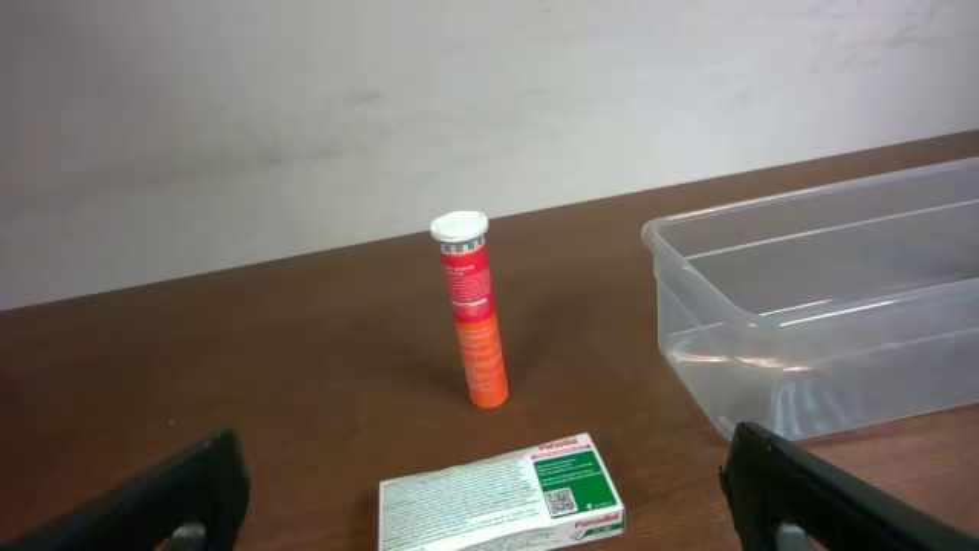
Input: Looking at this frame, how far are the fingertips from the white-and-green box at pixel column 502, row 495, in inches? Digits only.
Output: 6.9
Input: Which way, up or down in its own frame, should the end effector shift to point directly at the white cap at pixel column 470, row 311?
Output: down
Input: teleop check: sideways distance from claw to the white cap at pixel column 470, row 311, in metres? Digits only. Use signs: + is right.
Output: -0.013
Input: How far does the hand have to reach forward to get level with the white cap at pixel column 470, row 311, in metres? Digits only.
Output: 0.196
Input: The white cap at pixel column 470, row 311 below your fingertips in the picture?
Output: no
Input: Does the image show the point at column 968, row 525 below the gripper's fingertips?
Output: yes
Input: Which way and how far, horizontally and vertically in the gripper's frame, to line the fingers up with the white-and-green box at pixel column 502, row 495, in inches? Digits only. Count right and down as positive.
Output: [0.2, 5.5]
